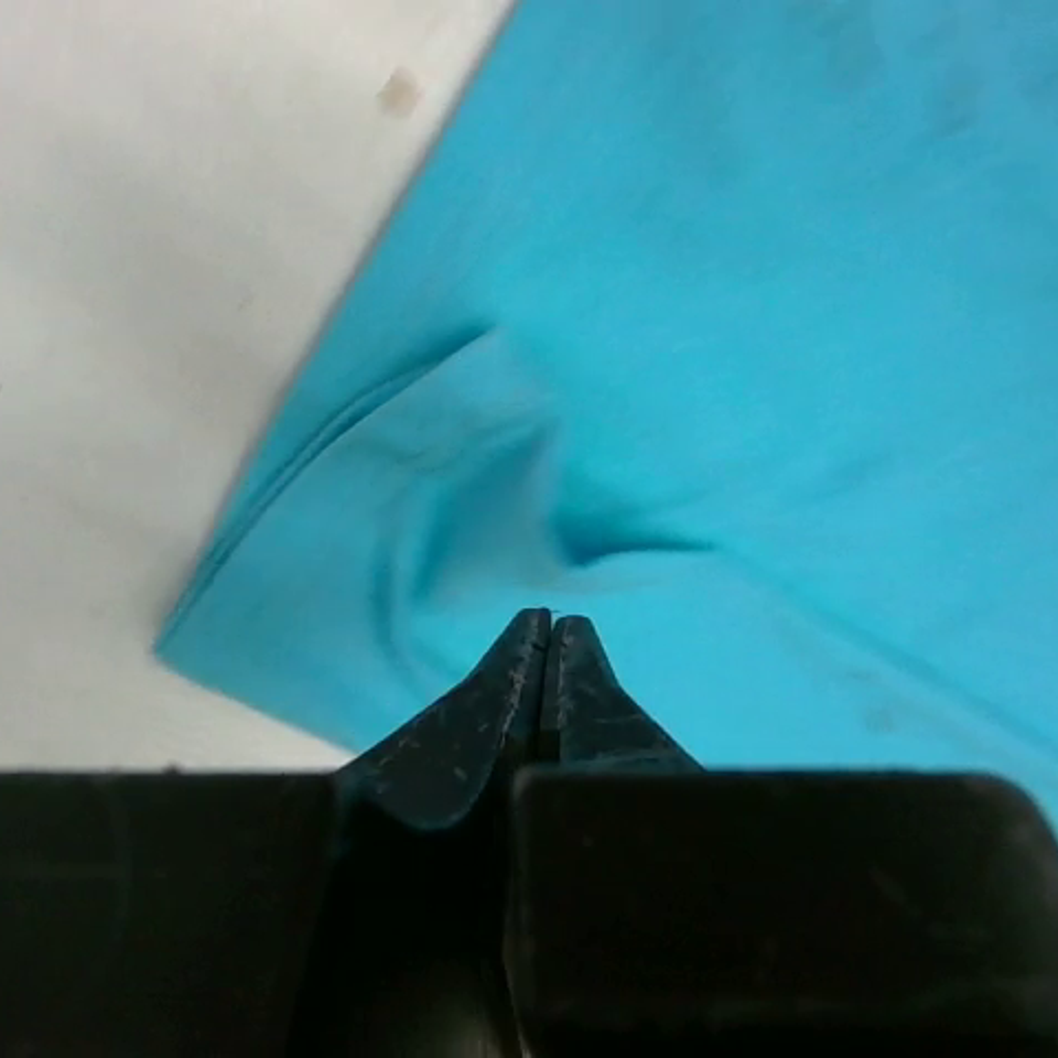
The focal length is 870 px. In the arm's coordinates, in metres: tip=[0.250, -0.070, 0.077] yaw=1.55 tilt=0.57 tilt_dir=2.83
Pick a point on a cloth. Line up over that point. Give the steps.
Cloth: pixel (834, 347)
Spot straight below the gripper: (521, 530)
Gap right in the image ≈ 0.074 m
Gap up in the image ≈ 0.040 m
Image right, in the arm's axes = (cos(yaw), sin(yaw)) = (cos(1.55), sin(1.55)) = (0.021, 1.000)
Image up, in the arm's axes = (-sin(yaw), cos(yaw)) = (-1.000, 0.021)
Move = gap right × image right + gap up × image up = 0.074 × (0.021, 1.000) + 0.040 × (-1.000, 0.021) = (-0.038, 0.075) m
New position = tip + move = (0.250, -0.070) + (-0.038, 0.075) = (0.212, 0.005) m
Distance to move = √((-0.038)² + 0.075²) = 0.084 m
Lined up before moving (within 0.02 m)? 0.084 ≥ 0.02, so no
